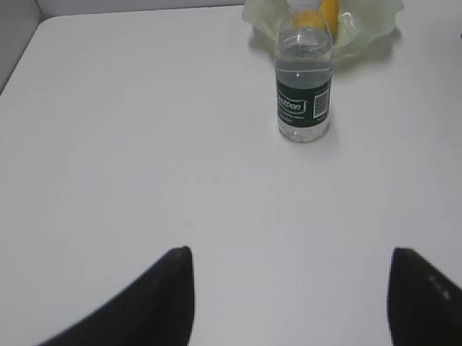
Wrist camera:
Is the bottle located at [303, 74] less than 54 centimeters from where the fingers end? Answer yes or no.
yes
